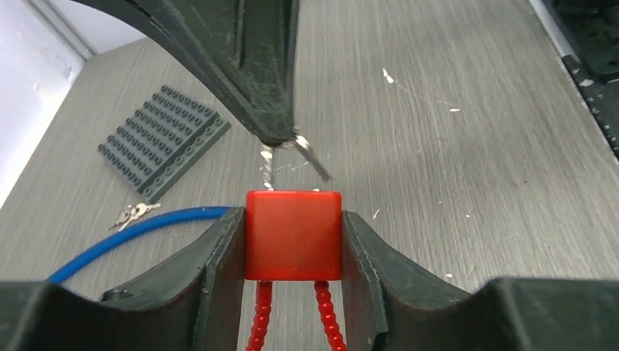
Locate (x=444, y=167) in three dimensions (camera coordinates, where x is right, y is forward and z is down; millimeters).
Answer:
(112, 342, -6)

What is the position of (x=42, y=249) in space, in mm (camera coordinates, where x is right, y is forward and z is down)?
(-315, 472, 87)

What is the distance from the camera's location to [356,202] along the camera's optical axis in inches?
13.90

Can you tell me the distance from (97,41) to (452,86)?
2.221 ft

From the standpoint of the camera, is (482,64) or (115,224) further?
(115,224)

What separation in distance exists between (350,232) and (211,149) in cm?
37.3

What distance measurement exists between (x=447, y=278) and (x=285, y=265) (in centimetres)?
19.1

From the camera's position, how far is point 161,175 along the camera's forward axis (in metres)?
0.455

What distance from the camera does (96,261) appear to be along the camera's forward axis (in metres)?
0.426

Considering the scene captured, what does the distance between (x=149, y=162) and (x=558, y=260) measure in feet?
1.320

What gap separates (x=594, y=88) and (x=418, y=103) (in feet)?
0.465

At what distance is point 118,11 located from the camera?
6.67 inches

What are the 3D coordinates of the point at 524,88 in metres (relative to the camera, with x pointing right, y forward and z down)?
(0.189, 0.361, -0.077)

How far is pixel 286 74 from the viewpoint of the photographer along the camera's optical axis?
0.562 feet

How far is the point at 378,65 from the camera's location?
44.9 cm

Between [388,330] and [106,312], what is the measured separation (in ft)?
0.142

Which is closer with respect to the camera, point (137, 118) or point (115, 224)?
point (115, 224)

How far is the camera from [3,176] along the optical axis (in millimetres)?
596

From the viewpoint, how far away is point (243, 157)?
44.1 centimetres

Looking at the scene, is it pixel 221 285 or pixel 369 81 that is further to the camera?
pixel 369 81

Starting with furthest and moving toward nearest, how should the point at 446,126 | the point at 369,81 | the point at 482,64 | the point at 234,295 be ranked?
the point at 369,81
the point at 482,64
the point at 446,126
the point at 234,295

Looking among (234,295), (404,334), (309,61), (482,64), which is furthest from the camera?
(309,61)

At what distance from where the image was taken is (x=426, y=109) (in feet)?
1.271
